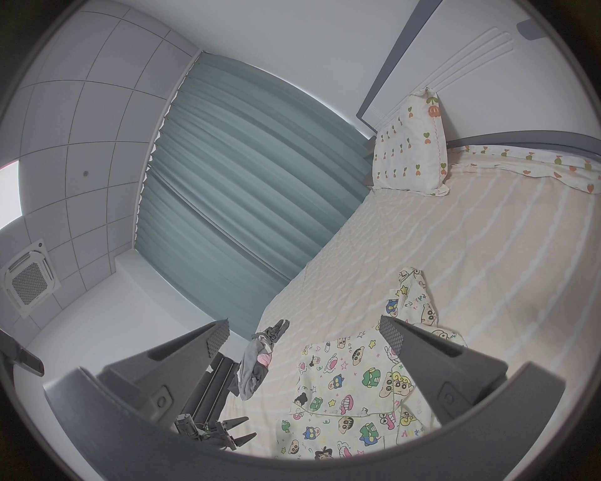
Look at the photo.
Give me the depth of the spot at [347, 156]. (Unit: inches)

Around 54.5 in

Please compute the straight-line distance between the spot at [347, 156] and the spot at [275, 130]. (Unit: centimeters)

Around 71.7 cm

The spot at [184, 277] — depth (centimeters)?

Around 217.0 cm

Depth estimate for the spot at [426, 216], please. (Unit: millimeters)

Around 464 mm

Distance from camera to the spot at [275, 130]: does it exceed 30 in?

Yes

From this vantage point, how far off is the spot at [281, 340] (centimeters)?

Around 84.5 cm

